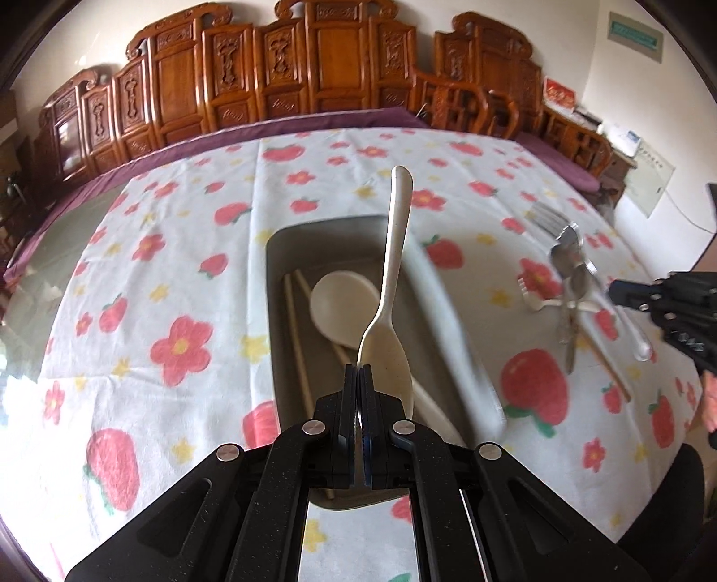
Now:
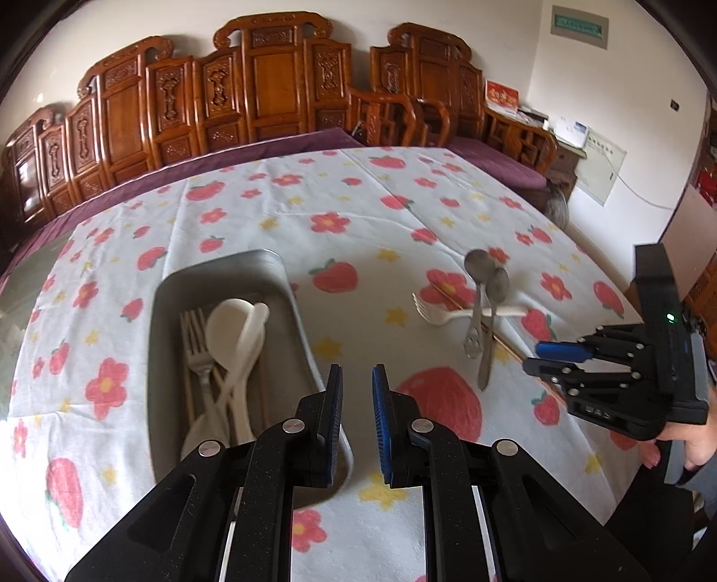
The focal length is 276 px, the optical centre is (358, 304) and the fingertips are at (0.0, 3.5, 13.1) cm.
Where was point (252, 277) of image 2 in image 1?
[369, 241]
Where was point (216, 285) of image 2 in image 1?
[327, 246]
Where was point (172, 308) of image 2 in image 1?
[278, 265]
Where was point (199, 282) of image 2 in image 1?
[309, 241]
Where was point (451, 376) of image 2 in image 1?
[546, 358]
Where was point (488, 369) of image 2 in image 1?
[573, 356]
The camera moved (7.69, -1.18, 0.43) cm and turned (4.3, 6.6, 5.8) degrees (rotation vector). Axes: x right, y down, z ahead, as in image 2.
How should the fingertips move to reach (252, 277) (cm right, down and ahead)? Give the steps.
In image 1: (369, 241)
Lens distortion: too large to triangulate
Estimated depth ≈ 24.9 cm
Right of the camera ≈ -10.1 cm
Down from the camera ≈ -2.6 cm
Offset = (right, down, depth) - fingertips = (-10.1, -2.6, 24.9) - (0.0, 3.5, 13.1) = (-10.1, -6.1, 11.8) cm
Between the fingers? no
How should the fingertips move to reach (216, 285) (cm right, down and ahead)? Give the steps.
In image 1: (327, 246)
Lens distortion: too large to triangulate
Estimated depth ≈ 23.8 cm
Right of the camera ≈ -13.5 cm
Down from the camera ≈ -1.8 cm
Offset = (right, down, depth) - fingertips = (-13.5, -1.8, 23.8) - (0.0, 3.5, 13.1) = (-13.5, -5.3, 10.7) cm
Between the fingers? no
